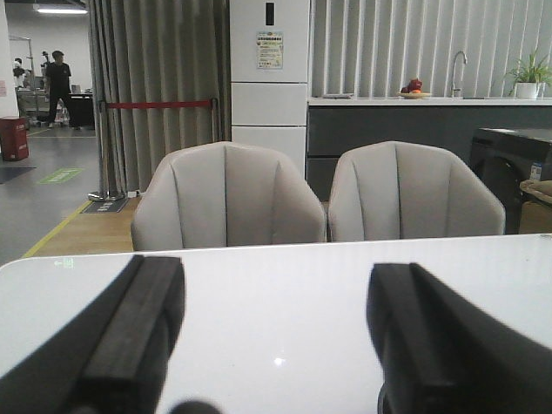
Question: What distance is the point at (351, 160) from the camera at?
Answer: Depth: 119.9 centimeters.

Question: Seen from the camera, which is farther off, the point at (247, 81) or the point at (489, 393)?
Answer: Looks like the point at (247, 81).

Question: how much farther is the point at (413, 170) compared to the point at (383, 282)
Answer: 110.6 centimeters behind.

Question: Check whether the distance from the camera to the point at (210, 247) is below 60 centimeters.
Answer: Nope.

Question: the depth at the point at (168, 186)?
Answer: It's roughly 107.1 centimeters from the lens.

